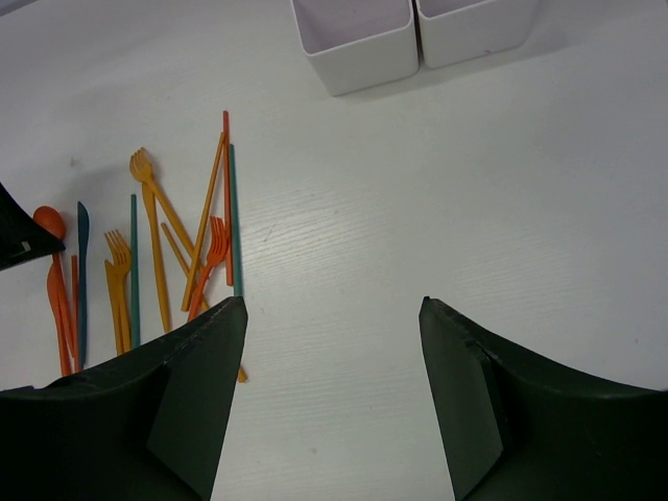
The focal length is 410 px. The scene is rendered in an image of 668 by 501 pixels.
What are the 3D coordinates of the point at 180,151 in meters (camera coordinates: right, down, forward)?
(-0.163, -0.105, 0.445)

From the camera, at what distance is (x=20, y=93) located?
20.84 inches

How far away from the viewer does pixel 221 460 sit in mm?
374

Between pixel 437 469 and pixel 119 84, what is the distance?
0.528 meters

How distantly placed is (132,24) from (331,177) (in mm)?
336

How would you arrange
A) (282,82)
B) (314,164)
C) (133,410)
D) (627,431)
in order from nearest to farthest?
(627,431) < (133,410) < (314,164) < (282,82)

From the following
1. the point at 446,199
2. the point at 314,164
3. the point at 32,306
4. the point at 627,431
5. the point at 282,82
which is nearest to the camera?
the point at 627,431

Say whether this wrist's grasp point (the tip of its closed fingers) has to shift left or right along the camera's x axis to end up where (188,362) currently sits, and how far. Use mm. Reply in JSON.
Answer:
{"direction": "left", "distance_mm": 33}

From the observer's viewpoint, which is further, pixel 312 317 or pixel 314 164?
pixel 314 164

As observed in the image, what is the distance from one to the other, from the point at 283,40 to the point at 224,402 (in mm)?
410

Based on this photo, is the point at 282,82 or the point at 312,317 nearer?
the point at 312,317

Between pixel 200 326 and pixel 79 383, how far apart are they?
0.040 m

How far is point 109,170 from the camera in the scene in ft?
1.534

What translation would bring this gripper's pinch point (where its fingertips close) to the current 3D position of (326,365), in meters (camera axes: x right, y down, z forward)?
(-0.004, 0.083, 0.214)

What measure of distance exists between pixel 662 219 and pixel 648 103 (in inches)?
3.79

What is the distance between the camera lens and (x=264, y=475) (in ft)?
1.186

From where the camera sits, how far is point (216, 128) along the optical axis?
1.435 feet

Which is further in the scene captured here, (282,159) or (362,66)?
(282,159)

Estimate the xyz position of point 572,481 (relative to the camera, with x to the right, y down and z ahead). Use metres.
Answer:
(0.035, 0.034, 0.059)

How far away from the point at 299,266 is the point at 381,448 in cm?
17.2

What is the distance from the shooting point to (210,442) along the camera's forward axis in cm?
10.9

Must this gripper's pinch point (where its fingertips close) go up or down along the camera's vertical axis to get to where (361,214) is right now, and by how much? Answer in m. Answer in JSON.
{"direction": "up", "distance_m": 0.052}

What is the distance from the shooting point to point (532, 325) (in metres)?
0.325

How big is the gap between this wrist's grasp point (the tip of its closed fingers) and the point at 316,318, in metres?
0.228

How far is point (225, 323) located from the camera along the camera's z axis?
126 mm

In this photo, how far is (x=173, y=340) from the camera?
10.0 cm

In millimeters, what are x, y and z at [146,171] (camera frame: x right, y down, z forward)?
(-198, -83, 442)
